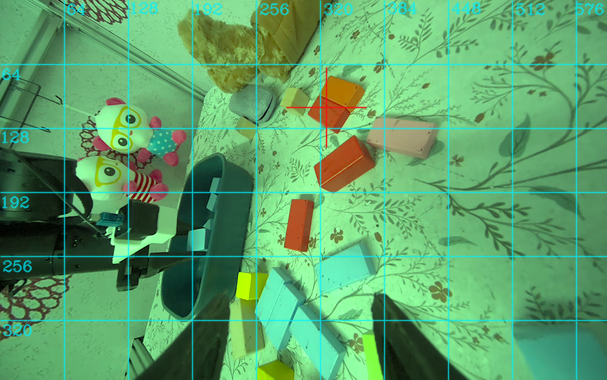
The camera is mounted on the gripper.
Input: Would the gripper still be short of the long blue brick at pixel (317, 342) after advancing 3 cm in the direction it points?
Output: Yes.
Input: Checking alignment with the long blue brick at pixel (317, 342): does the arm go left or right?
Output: Right.
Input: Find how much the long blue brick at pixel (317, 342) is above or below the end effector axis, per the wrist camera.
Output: Down by 13.7 cm.
